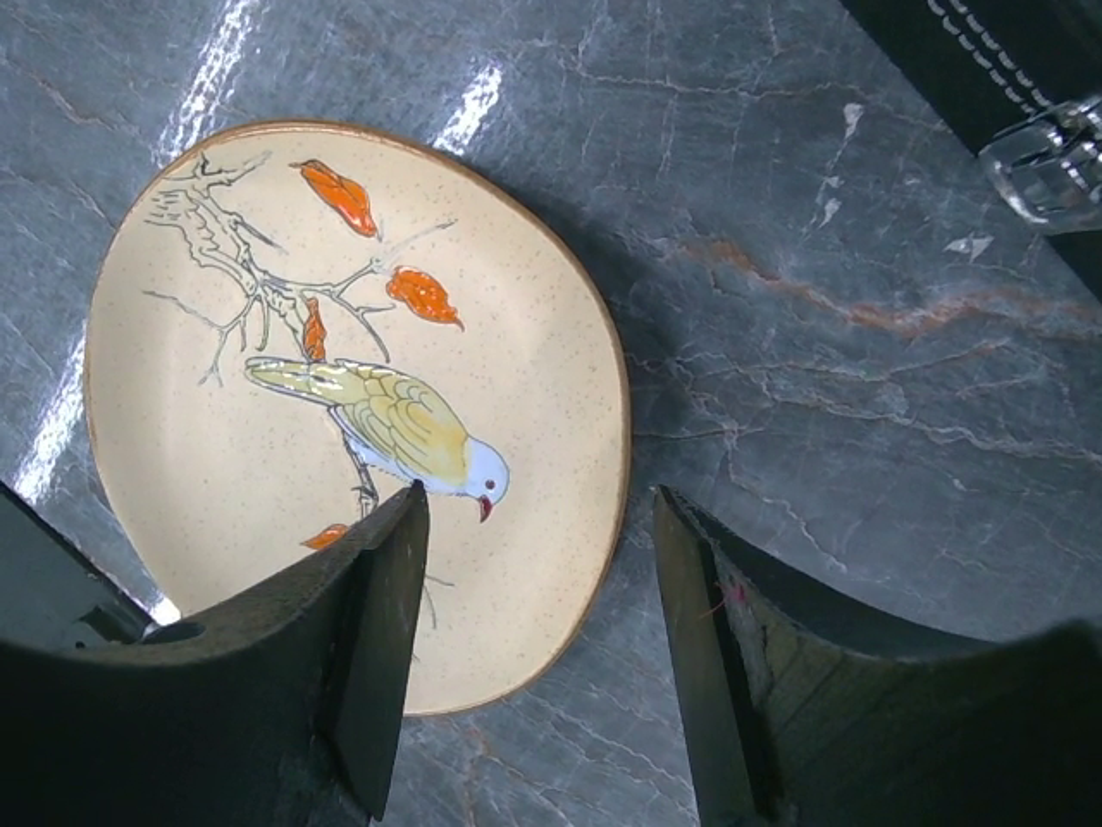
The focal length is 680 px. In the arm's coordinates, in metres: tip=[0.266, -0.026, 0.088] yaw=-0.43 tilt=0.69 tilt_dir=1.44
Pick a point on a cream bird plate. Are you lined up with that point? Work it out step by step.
Cream bird plate: pixel (331, 323)
Going straight down, the gripper lands at: (585, 445)
Gap right in the picture ≈ -0.089 m
Gap up in the picture ≈ 0.034 m
Picture right, in the arm's axes = (cos(yaw), sin(yaw)) = (cos(-0.43), sin(-0.43)) = (0.909, -0.417)
Picture up, in the arm's axes = (-sin(yaw), cos(yaw)) = (0.417, 0.909)
Move = gap right × picture right + gap up × picture up = -0.089 × (0.909, -0.417) + 0.034 × (0.417, 0.909) = (-0.067, 0.068) m
Target = tip + move = (0.266, -0.026) + (-0.067, 0.068) = (0.199, 0.042) m
Length of the move = √((-0.067)² + 0.068²) = 0.095 m
Lined up (within 0.02 m)? 0.095 ≥ 0.02, so no
